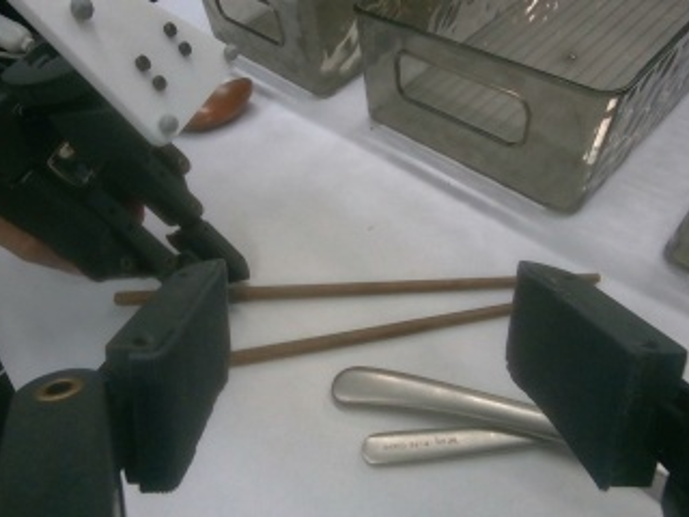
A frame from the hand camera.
Figure out whether the spot at pixel x=616, y=472 or the spot at pixel x=343, y=156 is nearer the camera.
the spot at pixel x=616, y=472
The spot at pixel x=164, y=410 is how far from the camera?
about 6.8 centimetres
How far is the spot at pixel x=560, y=85 from the spot at pixel x=162, y=216?
about 18.9 centimetres
The spot at pixel x=436, y=278 to the spot at pixel x=616, y=472, how far?
about 16.9 centimetres
